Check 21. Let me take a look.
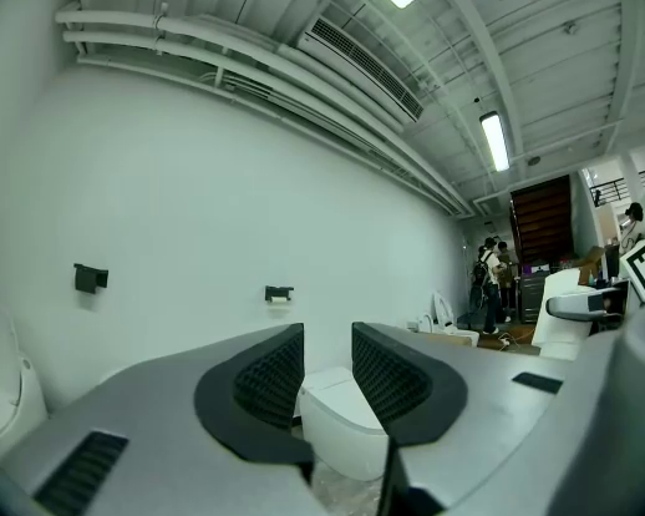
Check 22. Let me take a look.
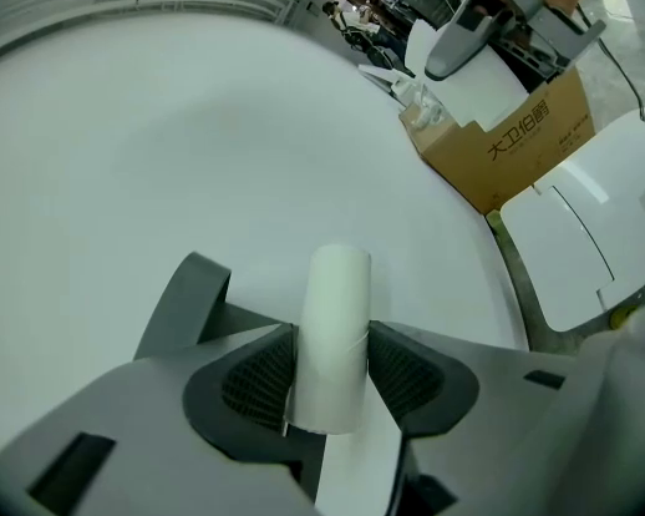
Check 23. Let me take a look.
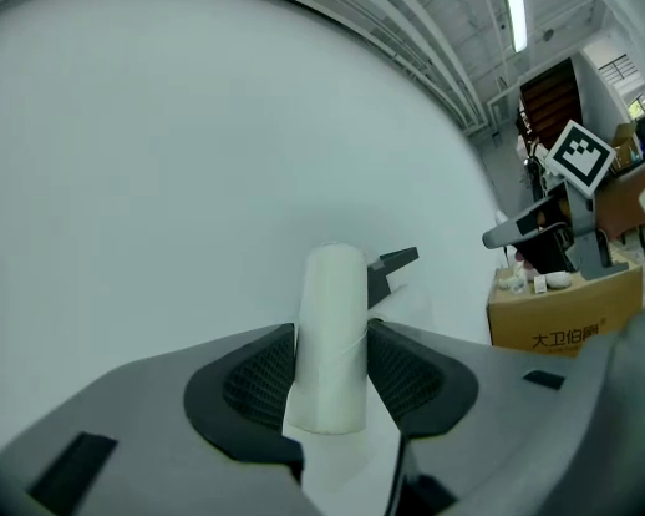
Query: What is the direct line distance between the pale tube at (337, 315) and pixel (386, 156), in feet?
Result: 1.9 feet
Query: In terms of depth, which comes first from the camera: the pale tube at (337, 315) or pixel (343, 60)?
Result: The pale tube at (337, 315)
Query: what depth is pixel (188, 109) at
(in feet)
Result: 0.7 feet
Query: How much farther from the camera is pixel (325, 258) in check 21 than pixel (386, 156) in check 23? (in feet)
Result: 3.5 feet
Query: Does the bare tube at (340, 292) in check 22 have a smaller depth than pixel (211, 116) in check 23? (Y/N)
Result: Y
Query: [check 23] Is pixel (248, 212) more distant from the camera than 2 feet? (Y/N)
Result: N
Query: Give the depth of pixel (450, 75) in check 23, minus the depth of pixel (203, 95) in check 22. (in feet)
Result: 3.0 feet
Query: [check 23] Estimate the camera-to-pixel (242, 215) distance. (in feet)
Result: 0.8 feet
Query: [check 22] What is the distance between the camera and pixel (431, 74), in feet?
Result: 0.4 feet
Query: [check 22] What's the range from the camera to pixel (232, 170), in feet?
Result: 0.7 feet
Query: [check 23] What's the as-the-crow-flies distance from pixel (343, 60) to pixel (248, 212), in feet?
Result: 2.9 feet
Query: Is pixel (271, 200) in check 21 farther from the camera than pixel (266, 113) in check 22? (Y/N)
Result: Y
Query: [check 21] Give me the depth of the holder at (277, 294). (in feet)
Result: 4.3 feet
